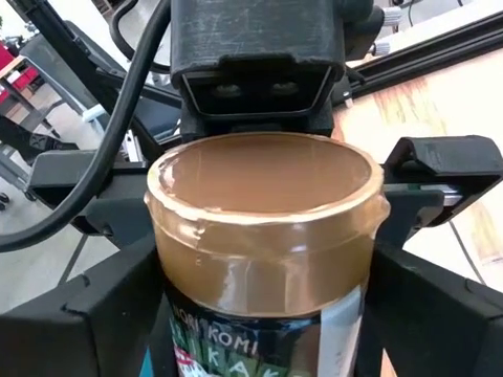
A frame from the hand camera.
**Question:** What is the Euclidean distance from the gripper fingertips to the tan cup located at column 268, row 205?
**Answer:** 0.040 meters

